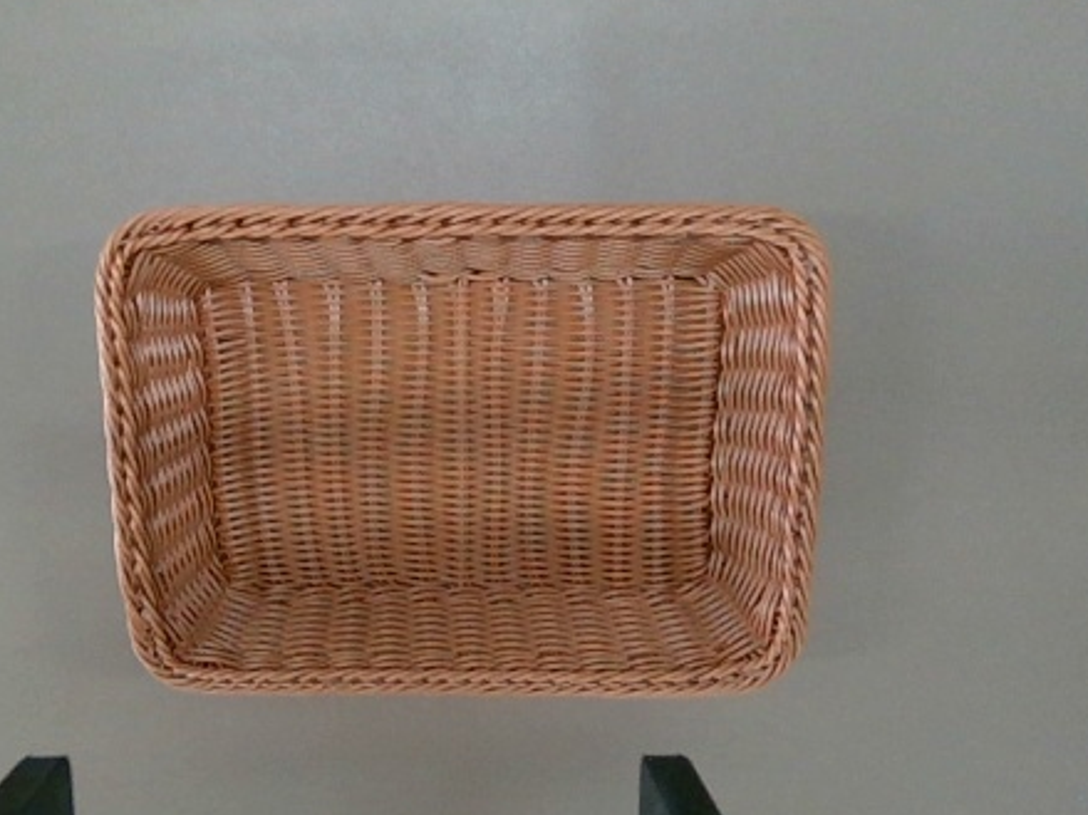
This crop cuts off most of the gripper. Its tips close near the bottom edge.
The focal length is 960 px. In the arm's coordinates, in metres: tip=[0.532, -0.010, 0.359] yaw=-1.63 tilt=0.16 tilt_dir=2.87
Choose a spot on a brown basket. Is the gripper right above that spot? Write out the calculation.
Brown basket: pixel (459, 221)
Spot straight below the gripper: (422, 370)
Offset right in the image ~ 0.020 m
Offset up in the image ~ 0.079 m
Image right, in the arm's axes = (cos(yaw), sin(yaw)) = (cos(-1.63), sin(-1.63)) = (-0.059, -0.998)
Image up, in the arm's axes = (-sin(yaw), cos(yaw)) = (0.998, -0.059)
Move = offset right * image right + offset up * image up = 0.020 * (-0.059, -0.998) + 0.079 * (0.998, -0.059) = (0.078, -0.025) m
Goal = tip + move = (0.532, -0.010) + (0.078, -0.025) = (0.610, -0.035) m
Length of the move = sqrt(0.078**2 + (-0.025)**2) = 0.082 m
Lined up (within 0.02 m)? 0.082 >= 0.02, so no
